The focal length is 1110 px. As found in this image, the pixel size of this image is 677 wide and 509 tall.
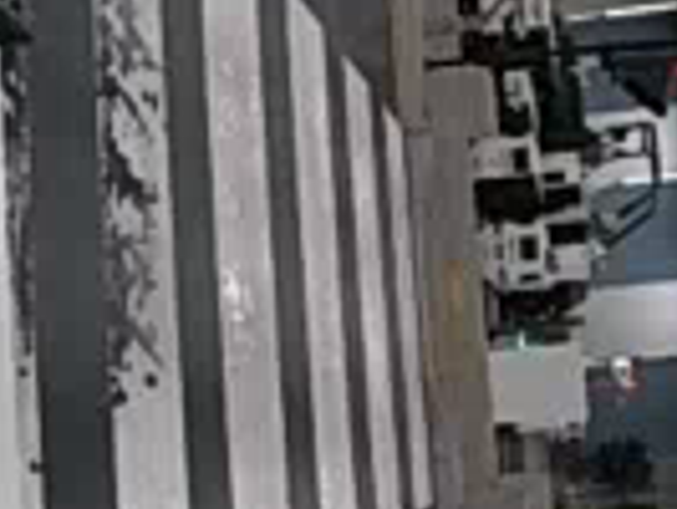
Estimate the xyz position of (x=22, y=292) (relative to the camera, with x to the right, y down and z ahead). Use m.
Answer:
(-0.605, 0.076, 2.187)

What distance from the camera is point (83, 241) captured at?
2.45 meters

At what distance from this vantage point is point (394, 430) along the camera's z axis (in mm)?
5505

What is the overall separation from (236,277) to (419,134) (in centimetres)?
382.2

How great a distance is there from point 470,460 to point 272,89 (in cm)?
387.5

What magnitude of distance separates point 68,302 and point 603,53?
498.7 cm

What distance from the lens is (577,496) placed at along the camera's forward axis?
1157.3 centimetres

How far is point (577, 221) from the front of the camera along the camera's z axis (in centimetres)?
990.7

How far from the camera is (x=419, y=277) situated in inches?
268.35

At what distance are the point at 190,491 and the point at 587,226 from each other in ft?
24.96

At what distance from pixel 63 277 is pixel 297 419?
171.0 cm

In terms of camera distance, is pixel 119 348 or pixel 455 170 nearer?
pixel 119 348

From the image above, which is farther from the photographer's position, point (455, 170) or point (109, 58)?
point (455, 170)

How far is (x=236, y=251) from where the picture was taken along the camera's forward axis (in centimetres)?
344.4

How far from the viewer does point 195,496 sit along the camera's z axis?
9.581 feet

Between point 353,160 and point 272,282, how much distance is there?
5.294 feet

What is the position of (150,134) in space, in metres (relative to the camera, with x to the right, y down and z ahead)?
(-0.474, -0.303, 2.879)

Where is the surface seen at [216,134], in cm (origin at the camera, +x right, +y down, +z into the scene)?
(-36.0, -35.7, 338.1)

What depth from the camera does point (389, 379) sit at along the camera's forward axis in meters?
5.54

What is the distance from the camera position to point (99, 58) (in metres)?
2.63
